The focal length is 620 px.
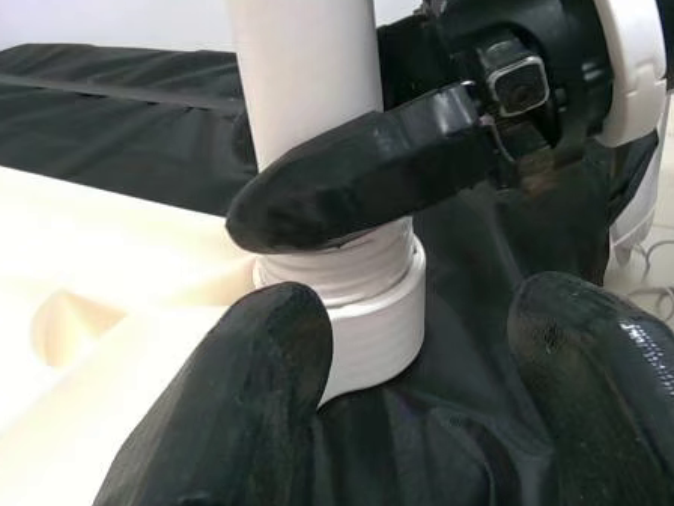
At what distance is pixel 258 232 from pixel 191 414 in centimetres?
10.5

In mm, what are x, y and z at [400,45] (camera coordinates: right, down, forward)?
(17, -54, 161)

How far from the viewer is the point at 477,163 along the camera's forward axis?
139mm

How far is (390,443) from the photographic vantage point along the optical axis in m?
0.183

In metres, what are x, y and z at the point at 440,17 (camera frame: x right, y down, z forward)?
(0.022, -0.051, 0.133)

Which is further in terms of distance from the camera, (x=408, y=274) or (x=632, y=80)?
(x=408, y=274)

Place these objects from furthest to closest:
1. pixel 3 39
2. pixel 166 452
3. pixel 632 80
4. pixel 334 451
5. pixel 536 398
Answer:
pixel 3 39 > pixel 334 451 > pixel 632 80 > pixel 536 398 > pixel 166 452

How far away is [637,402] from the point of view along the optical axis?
6.0 cm

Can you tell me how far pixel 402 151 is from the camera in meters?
0.134

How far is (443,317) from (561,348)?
150mm

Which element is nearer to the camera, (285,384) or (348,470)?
(285,384)

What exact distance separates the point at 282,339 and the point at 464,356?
13.9 cm

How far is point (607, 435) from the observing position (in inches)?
2.57

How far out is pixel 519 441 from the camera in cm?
17.7

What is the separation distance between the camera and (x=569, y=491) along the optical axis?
8.1cm

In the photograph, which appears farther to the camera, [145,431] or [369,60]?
[369,60]

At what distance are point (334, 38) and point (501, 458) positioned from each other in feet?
0.405

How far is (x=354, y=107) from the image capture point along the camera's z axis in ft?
0.512

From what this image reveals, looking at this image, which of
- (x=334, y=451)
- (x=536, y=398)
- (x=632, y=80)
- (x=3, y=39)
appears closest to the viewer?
(x=536, y=398)

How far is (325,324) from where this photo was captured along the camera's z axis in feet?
0.337

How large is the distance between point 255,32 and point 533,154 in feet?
0.238

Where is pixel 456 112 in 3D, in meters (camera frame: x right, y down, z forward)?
(0.027, -0.031, 0.137)
